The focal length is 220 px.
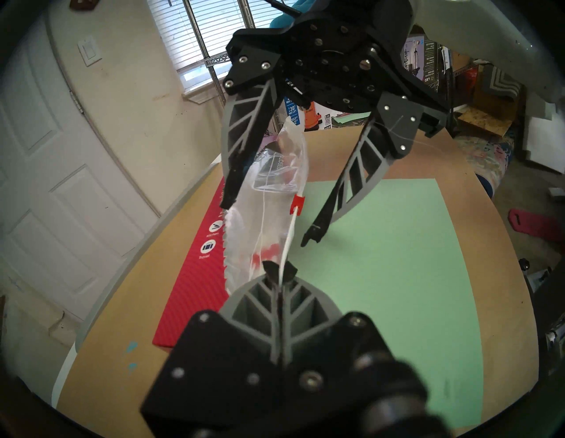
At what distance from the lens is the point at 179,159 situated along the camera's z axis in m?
1.01

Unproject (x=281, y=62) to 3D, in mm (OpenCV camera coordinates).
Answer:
(0, -100, 129)

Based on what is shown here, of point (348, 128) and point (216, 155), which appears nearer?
point (348, 128)

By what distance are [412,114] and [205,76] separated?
110.8cm

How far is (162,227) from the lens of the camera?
1.096 ft

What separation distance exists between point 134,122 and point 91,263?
0.77 meters

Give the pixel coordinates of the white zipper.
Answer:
(288, 242)

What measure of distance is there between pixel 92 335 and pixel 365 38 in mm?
382

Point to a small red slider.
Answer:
(297, 204)

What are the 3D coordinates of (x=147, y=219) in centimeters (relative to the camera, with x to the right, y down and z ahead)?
(-70.4, 1.0, 107.8)

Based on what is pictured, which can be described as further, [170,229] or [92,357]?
[170,229]

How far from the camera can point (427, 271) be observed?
18.6cm

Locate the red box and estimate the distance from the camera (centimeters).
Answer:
[195, 274], 14.6 centimeters

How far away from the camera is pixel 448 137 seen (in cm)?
33.8

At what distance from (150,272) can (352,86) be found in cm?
30.4

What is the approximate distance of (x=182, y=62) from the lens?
866mm

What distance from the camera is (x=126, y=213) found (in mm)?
997

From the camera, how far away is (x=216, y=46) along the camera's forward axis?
92.6cm

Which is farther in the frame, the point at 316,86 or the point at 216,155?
the point at 216,155

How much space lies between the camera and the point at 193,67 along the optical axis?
35.43 inches
